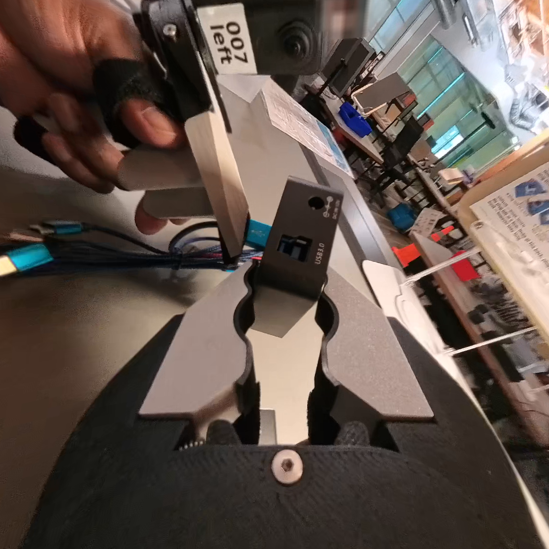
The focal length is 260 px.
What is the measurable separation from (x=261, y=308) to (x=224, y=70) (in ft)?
0.610

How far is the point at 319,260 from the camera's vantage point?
0.094 metres

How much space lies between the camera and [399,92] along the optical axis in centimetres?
250.0

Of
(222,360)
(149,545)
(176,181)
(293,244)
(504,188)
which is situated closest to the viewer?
(149,545)

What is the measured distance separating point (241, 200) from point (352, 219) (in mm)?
450

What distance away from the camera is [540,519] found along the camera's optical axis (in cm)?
34.9

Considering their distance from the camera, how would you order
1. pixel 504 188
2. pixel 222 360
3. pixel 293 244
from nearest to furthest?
pixel 222 360
pixel 293 244
pixel 504 188

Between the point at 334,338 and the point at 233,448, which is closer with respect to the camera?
the point at 233,448

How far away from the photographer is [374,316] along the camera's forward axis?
0.094 metres

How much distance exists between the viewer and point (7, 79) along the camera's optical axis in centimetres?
14.3

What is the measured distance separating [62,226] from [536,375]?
2.085 metres

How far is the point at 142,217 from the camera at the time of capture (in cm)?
16.8

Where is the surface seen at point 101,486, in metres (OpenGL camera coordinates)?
(-0.033, -0.041, -0.050)

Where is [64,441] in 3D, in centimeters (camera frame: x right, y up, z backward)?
(-10.0, -8.1, -12.8)

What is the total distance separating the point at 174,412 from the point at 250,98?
57.6 centimetres

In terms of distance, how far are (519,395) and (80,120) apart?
5.780 feet

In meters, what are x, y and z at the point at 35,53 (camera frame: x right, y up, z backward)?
(-0.113, 0.104, -0.136)

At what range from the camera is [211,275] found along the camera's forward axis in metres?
0.237

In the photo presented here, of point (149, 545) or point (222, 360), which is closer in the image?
point (149, 545)

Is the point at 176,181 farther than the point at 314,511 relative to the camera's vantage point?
Yes

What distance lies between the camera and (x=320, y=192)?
103 mm

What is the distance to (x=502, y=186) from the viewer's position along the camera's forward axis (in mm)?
412

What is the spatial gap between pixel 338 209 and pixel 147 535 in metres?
0.103
